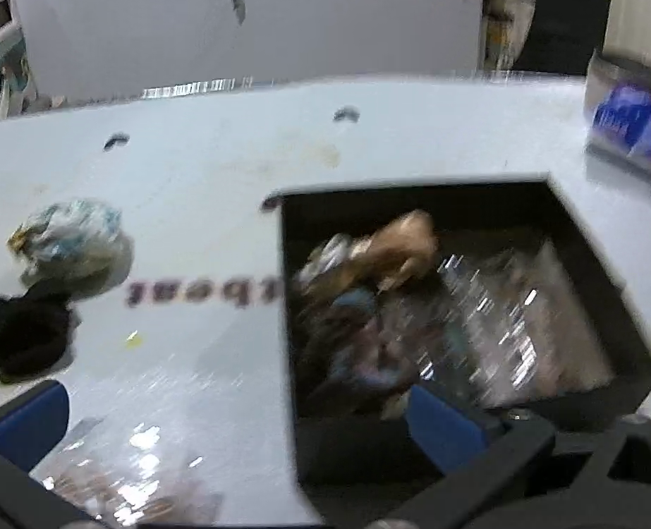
Compute the depth of the spot at pixel (537, 17) in camera coordinates.
47.0 inches
How far away does the spot at pixel (302, 485) sit from the point where this was shot?
10.5 inches
Estimate the distance from the camera to the spot at pixel (254, 261).
15.8 inches
Could you figure out which of the spot at pixel (144, 46) and the spot at pixel (271, 242) is farther away?
the spot at pixel (144, 46)
Is the spot at pixel (456, 367) in front of the spot at pixel (207, 184), as seen from the camera? (Y/N)
Y
